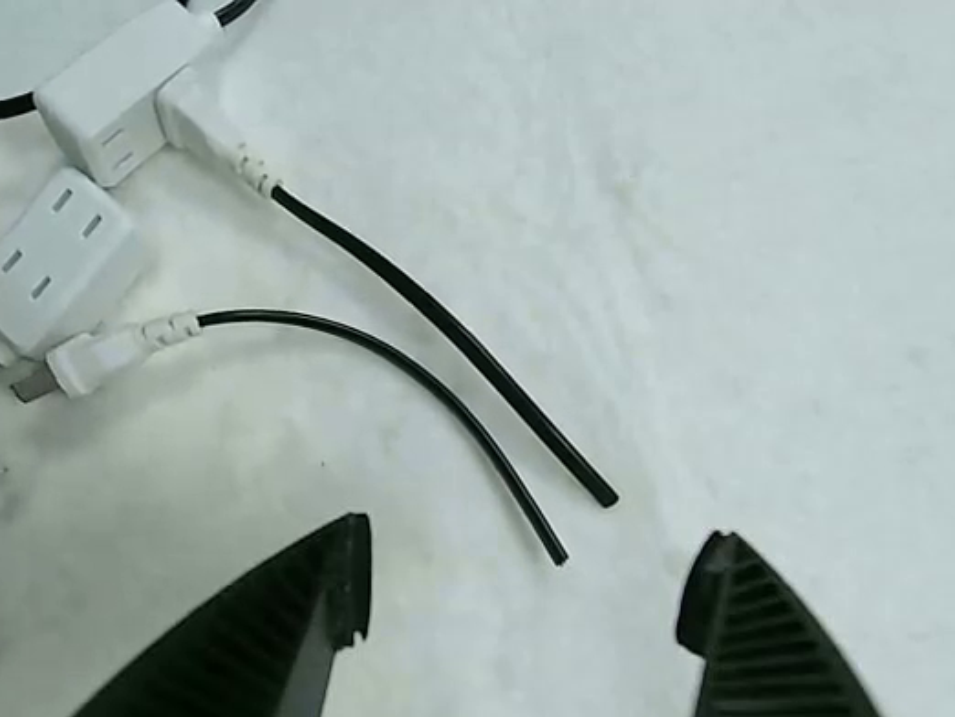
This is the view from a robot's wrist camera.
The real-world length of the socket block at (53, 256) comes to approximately 4.8cm.
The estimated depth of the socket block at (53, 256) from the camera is 22.4cm.
